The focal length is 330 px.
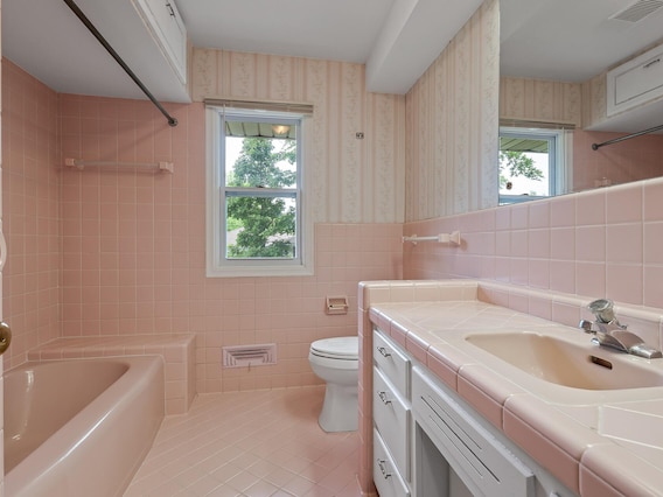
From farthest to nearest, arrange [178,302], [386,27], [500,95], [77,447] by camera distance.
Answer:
[178,302] > [386,27] > [500,95] > [77,447]

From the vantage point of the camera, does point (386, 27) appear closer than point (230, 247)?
Yes

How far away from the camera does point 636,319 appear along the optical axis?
74 cm

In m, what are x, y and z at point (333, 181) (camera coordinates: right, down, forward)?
(0.02, -0.50, 2.47)

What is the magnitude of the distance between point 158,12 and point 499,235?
190cm

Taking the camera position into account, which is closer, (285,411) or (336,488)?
(336,488)

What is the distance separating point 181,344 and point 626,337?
7.16 ft

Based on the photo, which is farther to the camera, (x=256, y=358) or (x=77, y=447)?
(x=256, y=358)

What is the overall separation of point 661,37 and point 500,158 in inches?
26.6

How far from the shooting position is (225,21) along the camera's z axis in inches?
80.6

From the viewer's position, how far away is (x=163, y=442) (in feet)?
5.96

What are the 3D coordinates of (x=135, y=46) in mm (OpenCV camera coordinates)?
(-950, -990, 1655)

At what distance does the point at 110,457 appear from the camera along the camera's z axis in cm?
135

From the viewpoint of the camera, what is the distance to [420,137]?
2.24 m

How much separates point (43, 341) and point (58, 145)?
1.26 meters

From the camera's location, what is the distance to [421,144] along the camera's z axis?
2222mm

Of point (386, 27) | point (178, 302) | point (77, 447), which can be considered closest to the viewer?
point (77, 447)

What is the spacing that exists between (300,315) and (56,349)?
1470 millimetres

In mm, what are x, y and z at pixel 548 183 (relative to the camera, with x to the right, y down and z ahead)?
(795, -237, 1167)

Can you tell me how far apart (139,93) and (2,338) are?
2.17m

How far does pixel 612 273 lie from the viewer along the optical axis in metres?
0.89

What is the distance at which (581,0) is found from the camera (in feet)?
3.21

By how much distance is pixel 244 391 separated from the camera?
2377 millimetres
